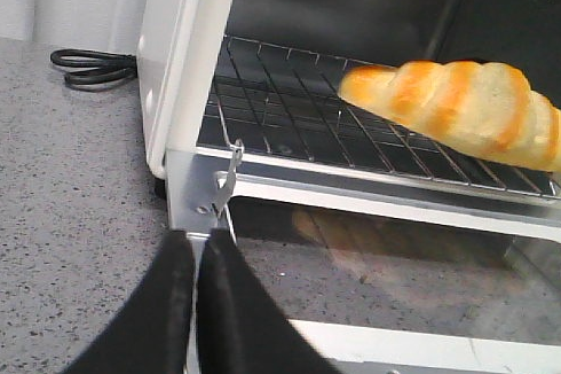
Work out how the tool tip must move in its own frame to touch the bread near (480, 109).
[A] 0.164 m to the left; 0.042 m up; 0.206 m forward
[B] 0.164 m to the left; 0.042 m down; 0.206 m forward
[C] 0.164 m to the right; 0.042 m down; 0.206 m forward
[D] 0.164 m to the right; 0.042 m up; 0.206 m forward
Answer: [C]
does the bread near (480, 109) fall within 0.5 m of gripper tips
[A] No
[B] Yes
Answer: [B]
